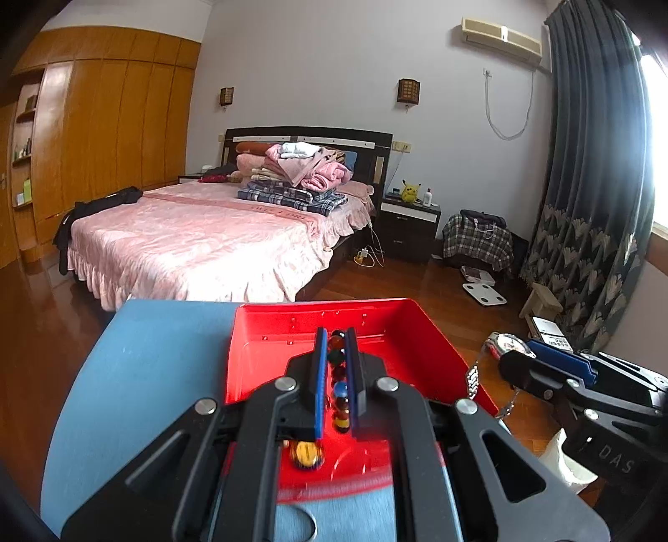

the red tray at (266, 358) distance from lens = 0.3 meters
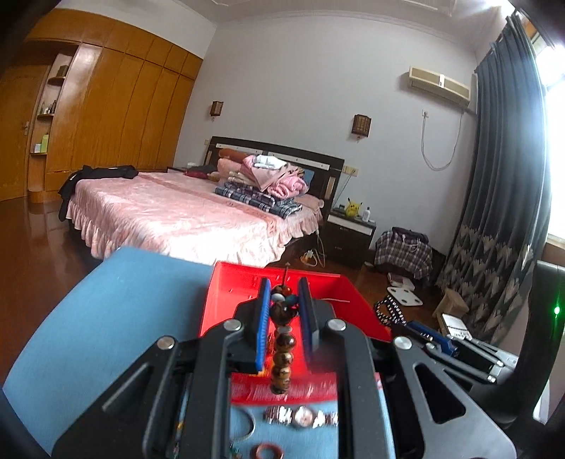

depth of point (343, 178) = 2.3 meters
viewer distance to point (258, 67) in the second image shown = 2.5 meters
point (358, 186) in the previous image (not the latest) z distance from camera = 2.1 meters
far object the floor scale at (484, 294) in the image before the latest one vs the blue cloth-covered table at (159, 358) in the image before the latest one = the floor scale
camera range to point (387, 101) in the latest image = 2.0 meters
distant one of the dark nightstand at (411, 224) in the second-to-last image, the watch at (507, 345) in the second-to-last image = the dark nightstand
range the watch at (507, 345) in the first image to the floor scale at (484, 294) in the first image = 1.8 meters
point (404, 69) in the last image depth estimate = 1.8 meters
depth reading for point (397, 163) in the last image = 2.1 meters
